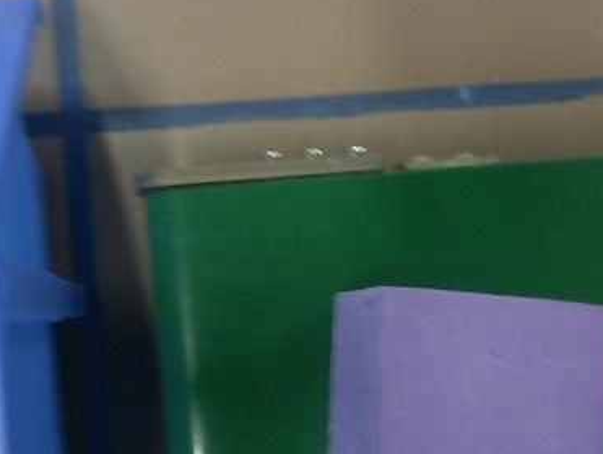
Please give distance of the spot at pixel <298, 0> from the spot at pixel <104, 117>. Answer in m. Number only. 0.09
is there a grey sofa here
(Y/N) N.
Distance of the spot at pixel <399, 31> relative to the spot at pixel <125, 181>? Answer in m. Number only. 0.13
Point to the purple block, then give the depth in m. <473, 415>, 0.22 m
